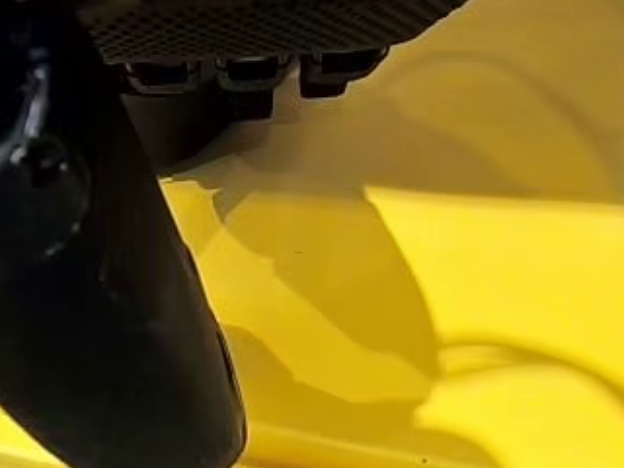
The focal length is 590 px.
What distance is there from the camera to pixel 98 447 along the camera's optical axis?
0.072 metres

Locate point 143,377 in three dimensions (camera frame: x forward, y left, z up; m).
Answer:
(0.068, 0.020, -0.017)

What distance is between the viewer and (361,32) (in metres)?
0.076

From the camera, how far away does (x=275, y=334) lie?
5.86 inches

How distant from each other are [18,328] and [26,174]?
1.8 cm

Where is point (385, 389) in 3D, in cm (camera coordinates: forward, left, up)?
(13.9, -1.6, -3.5)

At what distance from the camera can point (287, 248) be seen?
0.570 ft

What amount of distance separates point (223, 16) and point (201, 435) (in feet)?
0.177

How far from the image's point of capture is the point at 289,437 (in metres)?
0.127

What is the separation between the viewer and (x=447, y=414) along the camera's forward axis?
0.134 m

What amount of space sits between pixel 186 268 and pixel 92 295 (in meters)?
0.017

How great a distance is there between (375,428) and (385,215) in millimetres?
75

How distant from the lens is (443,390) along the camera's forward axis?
140mm

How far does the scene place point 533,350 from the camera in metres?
0.152

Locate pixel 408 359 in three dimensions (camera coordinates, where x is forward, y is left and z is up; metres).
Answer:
(0.146, -0.022, -0.030)

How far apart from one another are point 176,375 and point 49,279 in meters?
0.023

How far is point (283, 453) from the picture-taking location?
128mm

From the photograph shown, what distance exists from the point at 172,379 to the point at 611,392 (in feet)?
0.361
